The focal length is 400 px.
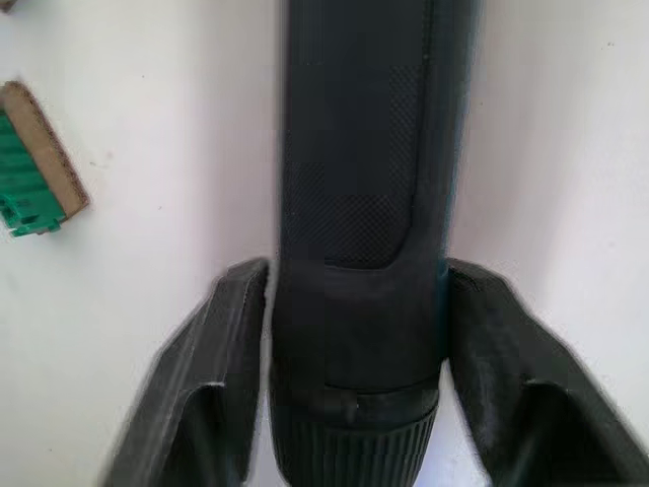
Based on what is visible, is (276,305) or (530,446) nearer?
(530,446)

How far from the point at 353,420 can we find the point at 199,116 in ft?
0.303

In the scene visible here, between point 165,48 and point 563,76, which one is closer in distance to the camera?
point 563,76

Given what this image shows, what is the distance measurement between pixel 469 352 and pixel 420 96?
0.157ft

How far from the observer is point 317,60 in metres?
0.069

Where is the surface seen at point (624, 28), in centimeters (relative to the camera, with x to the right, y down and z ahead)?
(6.6, -4.6, 8.5)

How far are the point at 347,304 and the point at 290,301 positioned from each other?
12 mm

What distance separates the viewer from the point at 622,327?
10.1 centimetres

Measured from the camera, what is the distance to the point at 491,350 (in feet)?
0.218

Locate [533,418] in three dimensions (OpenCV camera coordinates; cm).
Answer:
(3.3, 2.8, 6.1)

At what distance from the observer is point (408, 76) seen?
65 millimetres

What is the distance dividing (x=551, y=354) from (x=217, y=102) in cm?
10.2

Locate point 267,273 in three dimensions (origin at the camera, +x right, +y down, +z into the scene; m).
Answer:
(-0.013, 0.008, 0.092)

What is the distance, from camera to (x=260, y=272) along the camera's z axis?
0.289 feet

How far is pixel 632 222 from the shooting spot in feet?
0.311

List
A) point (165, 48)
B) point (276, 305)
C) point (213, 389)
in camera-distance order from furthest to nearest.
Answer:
point (165, 48)
point (276, 305)
point (213, 389)

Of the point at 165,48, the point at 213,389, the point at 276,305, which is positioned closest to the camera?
the point at 213,389

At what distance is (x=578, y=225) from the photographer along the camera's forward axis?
98mm

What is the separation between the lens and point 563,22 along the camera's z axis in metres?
0.087

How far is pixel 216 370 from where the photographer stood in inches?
2.42

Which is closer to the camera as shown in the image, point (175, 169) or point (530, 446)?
point (530, 446)

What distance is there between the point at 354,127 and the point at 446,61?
0.019 meters

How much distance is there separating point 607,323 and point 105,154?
0.519 feet
